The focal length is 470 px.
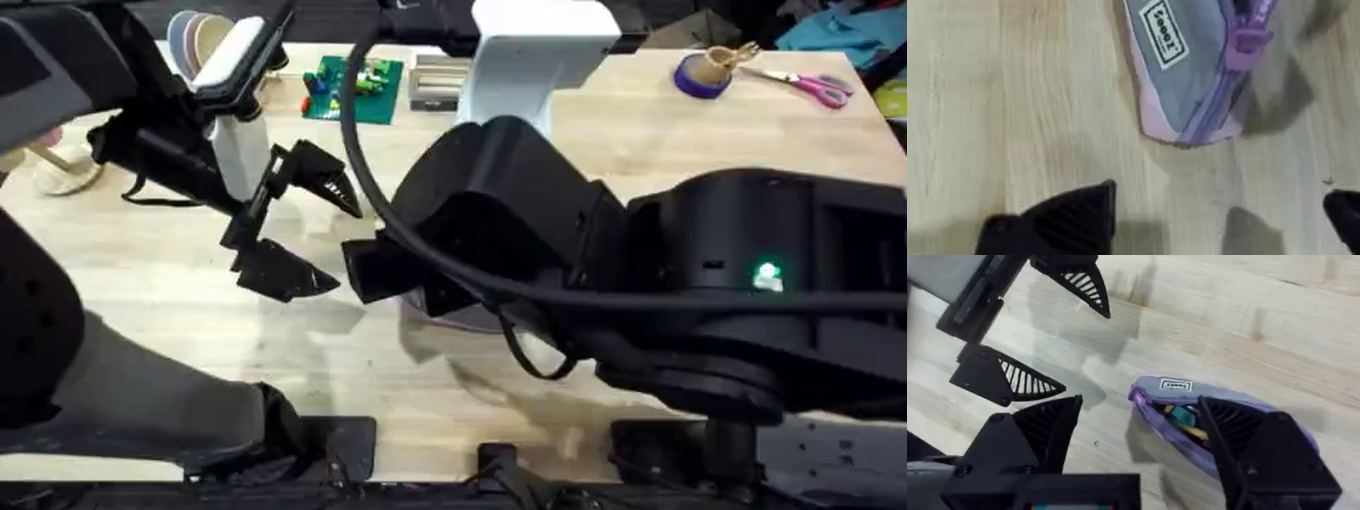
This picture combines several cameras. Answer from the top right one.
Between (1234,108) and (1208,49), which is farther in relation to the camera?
(1234,108)

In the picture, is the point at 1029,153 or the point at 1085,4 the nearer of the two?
the point at 1029,153

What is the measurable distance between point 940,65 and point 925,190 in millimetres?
83

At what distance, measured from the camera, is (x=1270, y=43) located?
35.5 cm

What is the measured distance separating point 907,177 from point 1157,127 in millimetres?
160

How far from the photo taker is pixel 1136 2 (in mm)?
296

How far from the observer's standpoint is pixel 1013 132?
0.304 metres

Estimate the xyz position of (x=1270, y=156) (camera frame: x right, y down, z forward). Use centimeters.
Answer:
(9.6, 2.1, 33.0)

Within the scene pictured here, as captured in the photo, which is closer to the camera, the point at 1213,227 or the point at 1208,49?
the point at 1208,49

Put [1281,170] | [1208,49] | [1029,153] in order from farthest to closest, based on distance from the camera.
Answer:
1. [1281,170]
2. [1029,153]
3. [1208,49]

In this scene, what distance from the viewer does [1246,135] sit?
332 mm

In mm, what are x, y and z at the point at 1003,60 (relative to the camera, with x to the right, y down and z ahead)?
(-88, -44, 316)

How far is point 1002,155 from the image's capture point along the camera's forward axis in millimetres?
298

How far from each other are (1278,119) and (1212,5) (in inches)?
4.80

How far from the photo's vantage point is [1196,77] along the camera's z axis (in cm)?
26.7

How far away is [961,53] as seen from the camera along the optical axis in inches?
12.32

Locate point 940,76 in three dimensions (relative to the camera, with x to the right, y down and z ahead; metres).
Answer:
(-0.127, -0.033, 0.306)

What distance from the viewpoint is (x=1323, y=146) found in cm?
33.9

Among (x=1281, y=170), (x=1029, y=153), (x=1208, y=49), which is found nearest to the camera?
(x=1208, y=49)

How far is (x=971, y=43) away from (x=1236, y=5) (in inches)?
6.86

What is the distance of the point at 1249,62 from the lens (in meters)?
0.252

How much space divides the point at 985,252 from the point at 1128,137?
19.3cm

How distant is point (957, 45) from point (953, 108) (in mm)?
44
